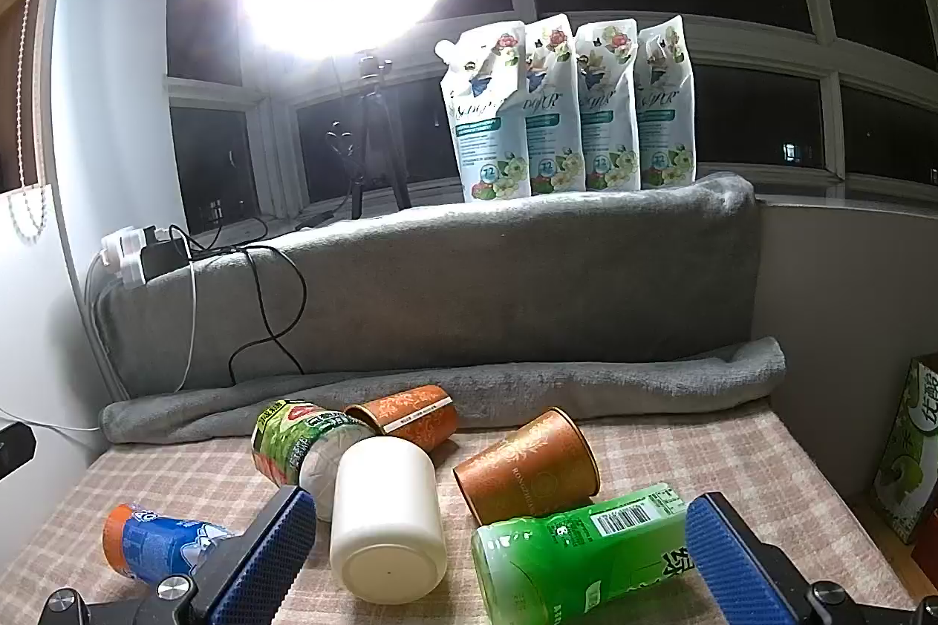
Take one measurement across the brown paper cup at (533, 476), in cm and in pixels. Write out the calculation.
Real span ≈ 8.6 cm
Endpoints: (472, 514), (588, 444)
Apparent span = sqrt((588 - 472)^2 + (514 - 444)^2) = 135 px
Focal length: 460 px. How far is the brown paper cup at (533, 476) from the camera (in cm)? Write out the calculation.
Distance = focal length * real span / apparent span = 460 * 8.6 / 135 = 29.3 cm
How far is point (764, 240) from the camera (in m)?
0.382
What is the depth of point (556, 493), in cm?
28.5
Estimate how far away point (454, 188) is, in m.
1.108
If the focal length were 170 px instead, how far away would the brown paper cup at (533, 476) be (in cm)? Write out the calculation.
Distance = focal length * real span / apparent span = 170 * 8.6 / 135 = 10.8 cm
